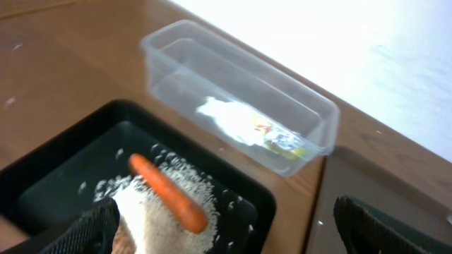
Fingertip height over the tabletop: 20.6 cm
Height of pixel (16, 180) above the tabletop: 2.0 cm
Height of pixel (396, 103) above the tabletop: 5.5 cm
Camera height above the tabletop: 29.6 cm
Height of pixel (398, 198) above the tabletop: 0.0 cm
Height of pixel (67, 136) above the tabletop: 3.3 cm
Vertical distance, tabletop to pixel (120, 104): 3.3 cm
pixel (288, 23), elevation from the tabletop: 9.7 cm
